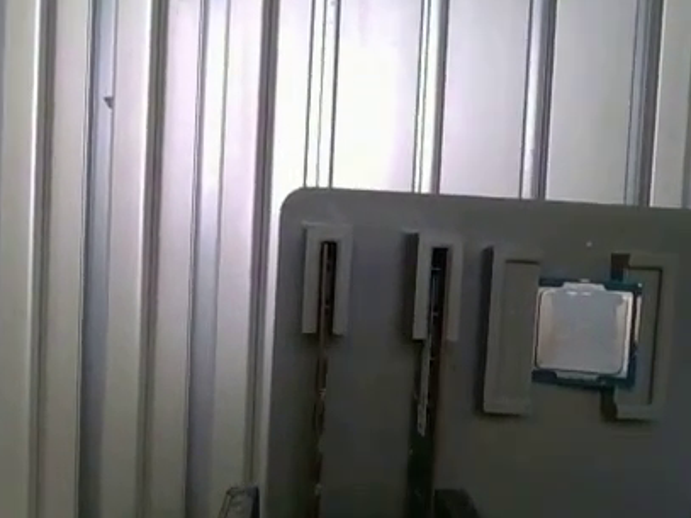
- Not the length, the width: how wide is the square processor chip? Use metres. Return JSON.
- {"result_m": 0.033}
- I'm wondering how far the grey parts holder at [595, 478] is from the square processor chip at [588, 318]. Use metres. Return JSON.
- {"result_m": 0.060}
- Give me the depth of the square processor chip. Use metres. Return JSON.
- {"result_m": 0.230}
